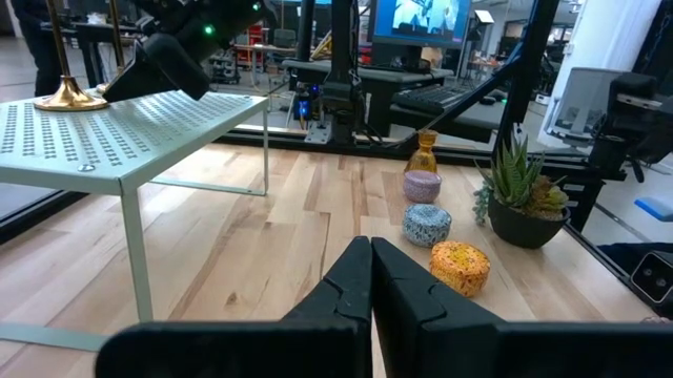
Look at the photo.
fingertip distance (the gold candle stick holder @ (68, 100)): 43 cm
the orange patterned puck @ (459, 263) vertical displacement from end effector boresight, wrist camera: 14 cm down
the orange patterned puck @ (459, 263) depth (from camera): 36 cm
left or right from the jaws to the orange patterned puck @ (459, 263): right
